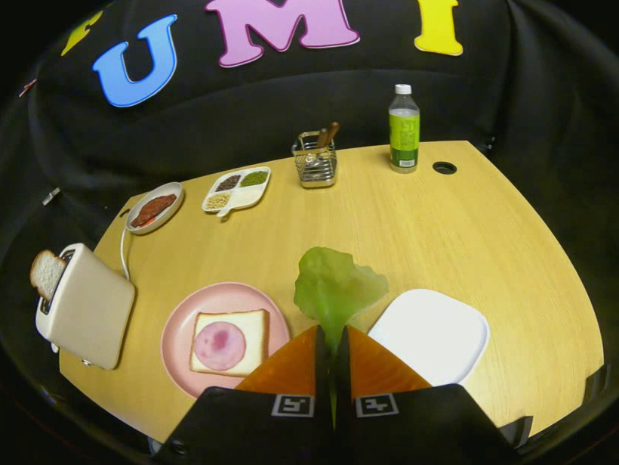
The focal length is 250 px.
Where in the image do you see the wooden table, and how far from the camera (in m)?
(450, 230), 0.355 m

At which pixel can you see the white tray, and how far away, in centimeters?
[435, 333], 24.1 centimeters

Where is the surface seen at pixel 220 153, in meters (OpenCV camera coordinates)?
(-0.277, -0.276, 0.693)

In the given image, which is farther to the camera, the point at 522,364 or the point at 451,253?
the point at 451,253

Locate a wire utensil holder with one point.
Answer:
(315,160)

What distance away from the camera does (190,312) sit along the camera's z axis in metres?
0.322

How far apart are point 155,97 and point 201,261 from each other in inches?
22.90

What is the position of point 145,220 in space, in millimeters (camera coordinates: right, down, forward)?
(-458, -38, 579)

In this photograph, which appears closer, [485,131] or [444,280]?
[444,280]

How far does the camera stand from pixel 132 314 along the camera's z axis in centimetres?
37.0

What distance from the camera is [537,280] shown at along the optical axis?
240 millimetres

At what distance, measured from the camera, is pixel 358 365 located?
0.313 ft

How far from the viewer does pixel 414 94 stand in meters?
0.564

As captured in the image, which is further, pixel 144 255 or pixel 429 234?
pixel 144 255

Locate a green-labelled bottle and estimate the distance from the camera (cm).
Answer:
(404,131), 42.1 cm

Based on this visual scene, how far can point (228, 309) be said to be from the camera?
0.325m

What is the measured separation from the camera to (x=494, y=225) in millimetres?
335

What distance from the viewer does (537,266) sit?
0.254 meters

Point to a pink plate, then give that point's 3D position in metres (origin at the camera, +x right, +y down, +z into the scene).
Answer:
(186, 329), at (-0.185, 0.160, 0.305)

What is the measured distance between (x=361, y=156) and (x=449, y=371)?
56.2cm

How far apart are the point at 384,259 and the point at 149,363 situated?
43.4 centimetres

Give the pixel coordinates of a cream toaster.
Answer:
(91, 306)

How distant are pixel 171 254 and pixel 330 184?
15.14 inches
